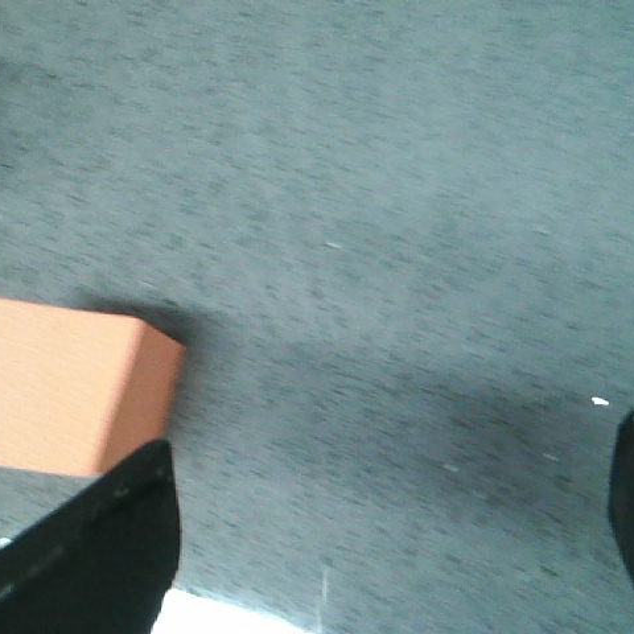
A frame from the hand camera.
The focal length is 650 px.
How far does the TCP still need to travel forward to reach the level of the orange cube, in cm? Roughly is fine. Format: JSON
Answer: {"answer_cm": 11}
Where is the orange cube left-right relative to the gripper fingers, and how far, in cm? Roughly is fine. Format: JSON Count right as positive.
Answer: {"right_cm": -12}
